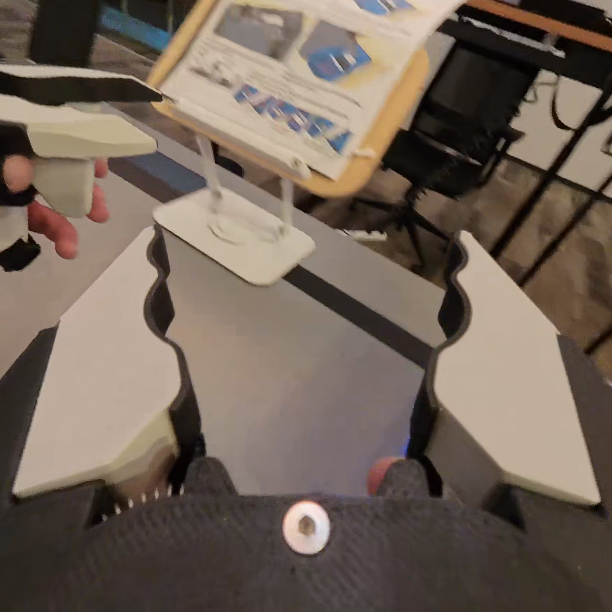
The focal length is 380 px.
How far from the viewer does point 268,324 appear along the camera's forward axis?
0.497 m

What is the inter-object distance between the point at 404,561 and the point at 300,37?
570 millimetres

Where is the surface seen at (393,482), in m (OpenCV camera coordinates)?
(0.013, 0.026, 0.062)

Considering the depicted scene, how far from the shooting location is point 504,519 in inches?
2.49

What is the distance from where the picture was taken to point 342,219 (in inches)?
88.90

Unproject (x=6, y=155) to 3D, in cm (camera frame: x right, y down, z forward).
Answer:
(-14.6, -7.5, 17.9)

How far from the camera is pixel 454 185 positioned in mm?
1684

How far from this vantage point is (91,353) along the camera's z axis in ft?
0.267

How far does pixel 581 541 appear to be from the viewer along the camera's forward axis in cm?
5.6

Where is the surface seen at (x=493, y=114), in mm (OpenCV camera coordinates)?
(939, -970, 1815)

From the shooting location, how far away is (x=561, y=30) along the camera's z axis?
3.660ft

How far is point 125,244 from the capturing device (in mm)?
529

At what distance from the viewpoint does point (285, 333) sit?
1.618ft

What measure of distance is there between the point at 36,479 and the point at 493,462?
0.232 feet
